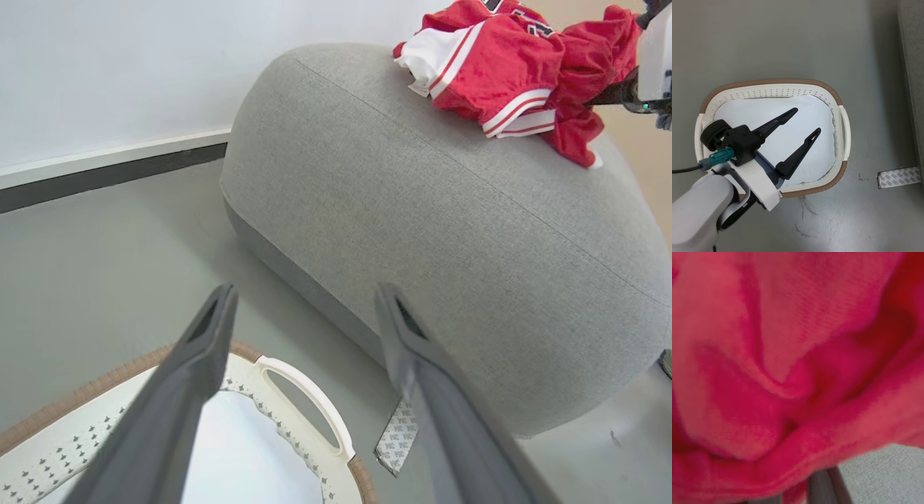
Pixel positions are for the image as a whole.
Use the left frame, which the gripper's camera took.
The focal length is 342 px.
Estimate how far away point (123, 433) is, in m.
0.061
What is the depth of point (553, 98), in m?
0.356
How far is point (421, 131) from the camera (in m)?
0.357
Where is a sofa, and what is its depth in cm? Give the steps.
Position in the image: (443, 231)
Edge pixels: (237, 114), (667, 340)
Apparent size = sqrt((667 - 237)^2 + (340 - 114)^2) = 486 px
Physical size ≈ 53.5 cm
Depth = focal length * physical size / apparent size = 342 * 53.5 / 486 = 37.6 cm
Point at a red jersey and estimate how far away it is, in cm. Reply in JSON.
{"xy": [479, 64], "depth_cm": 31.7}
